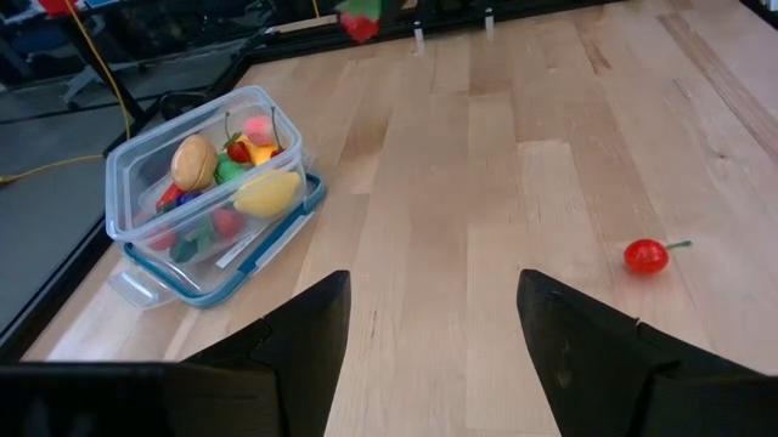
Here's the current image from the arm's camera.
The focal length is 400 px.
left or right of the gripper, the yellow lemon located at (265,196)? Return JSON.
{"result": "left"}
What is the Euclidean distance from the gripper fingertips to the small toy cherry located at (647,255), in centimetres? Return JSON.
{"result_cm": 20.9}
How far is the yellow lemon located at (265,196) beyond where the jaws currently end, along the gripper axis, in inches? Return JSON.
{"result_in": 9.1}
